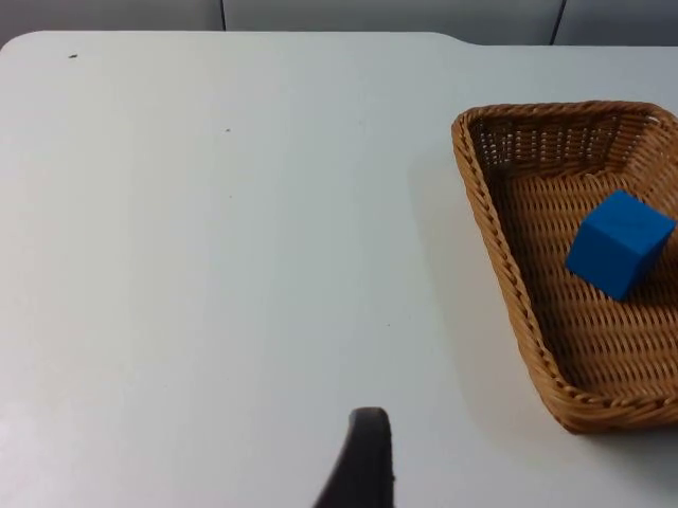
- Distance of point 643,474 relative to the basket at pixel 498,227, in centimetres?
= 18.8
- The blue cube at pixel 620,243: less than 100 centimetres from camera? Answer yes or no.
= yes
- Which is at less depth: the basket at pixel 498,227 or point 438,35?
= basket at pixel 498,227
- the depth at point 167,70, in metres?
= 0.708
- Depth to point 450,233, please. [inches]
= 21.9
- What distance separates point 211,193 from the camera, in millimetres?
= 582
